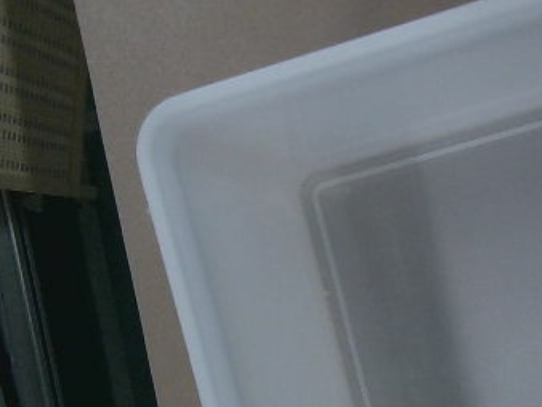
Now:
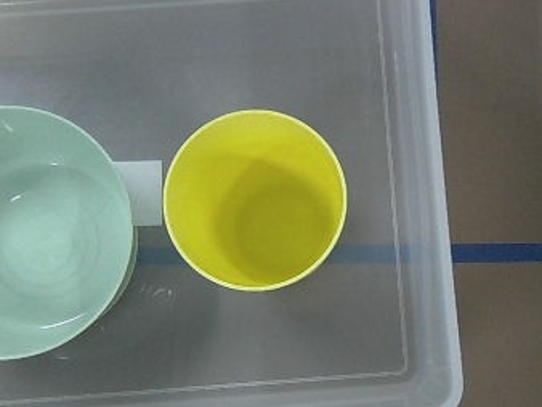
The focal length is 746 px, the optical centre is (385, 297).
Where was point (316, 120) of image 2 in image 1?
out of view
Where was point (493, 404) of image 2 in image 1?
out of view
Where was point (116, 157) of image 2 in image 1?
out of view
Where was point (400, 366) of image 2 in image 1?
out of view
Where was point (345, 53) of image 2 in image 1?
out of view
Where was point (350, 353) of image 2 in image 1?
out of view
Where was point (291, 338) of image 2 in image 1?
out of view
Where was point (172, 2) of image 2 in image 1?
out of view
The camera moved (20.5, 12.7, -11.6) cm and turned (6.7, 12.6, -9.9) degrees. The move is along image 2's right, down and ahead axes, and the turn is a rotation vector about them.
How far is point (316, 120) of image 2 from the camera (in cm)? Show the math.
Match in image 1: out of view, so can't triangulate
Depth ≈ 40.0 cm
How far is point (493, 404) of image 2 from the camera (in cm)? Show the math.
Match in image 1: out of view, so can't triangulate
Depth ≈ 39.1 cm
